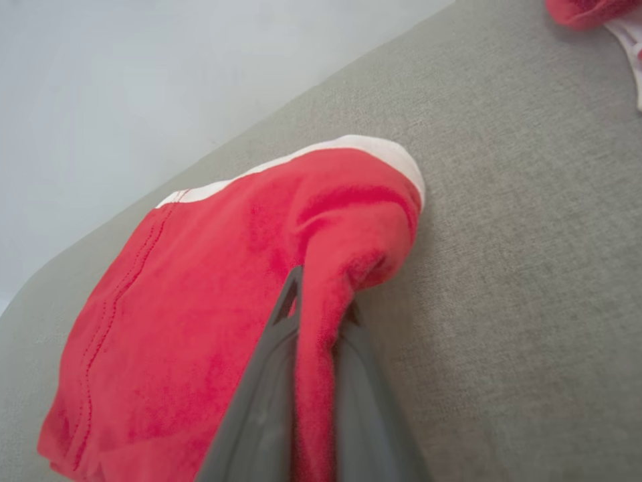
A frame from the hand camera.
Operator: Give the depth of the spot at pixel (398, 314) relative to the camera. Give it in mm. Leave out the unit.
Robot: 120
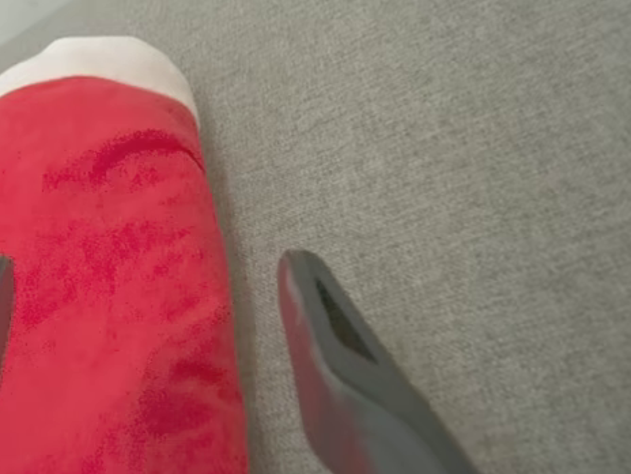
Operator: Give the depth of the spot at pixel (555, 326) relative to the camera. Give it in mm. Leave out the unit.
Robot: 115
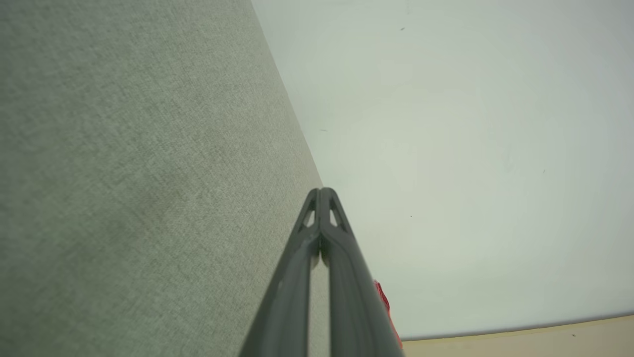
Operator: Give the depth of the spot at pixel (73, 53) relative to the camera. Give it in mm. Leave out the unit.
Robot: 100
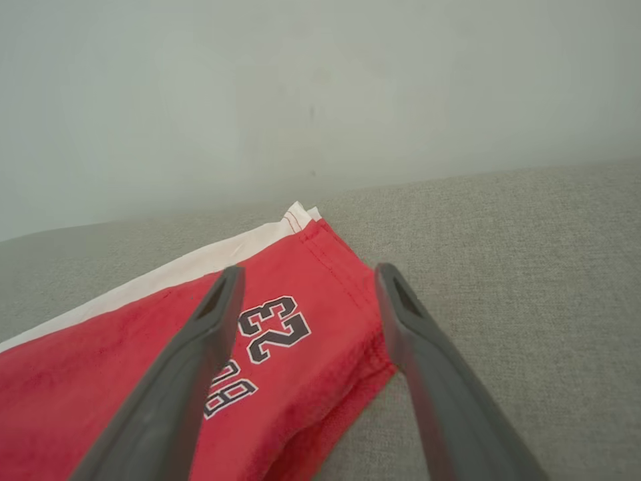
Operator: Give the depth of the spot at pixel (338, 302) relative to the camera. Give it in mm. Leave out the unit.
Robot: 169
